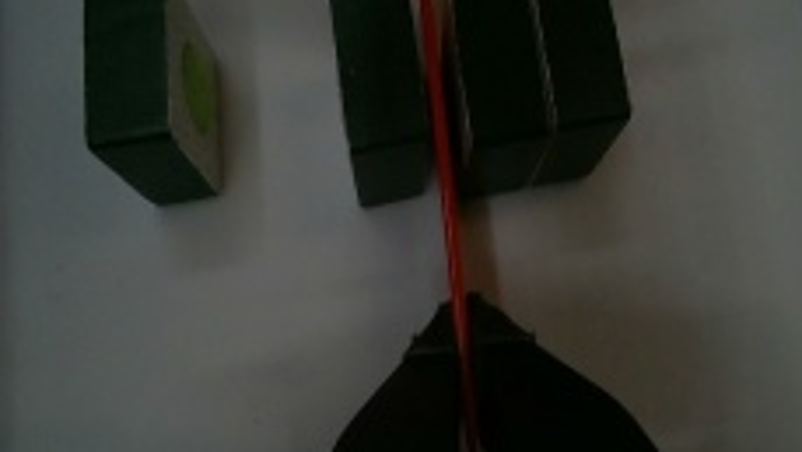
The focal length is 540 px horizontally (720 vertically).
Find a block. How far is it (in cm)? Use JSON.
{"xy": [152, 82], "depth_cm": 11.7}
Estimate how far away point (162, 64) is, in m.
0.117
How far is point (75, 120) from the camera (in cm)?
15.0
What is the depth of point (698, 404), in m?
0.143
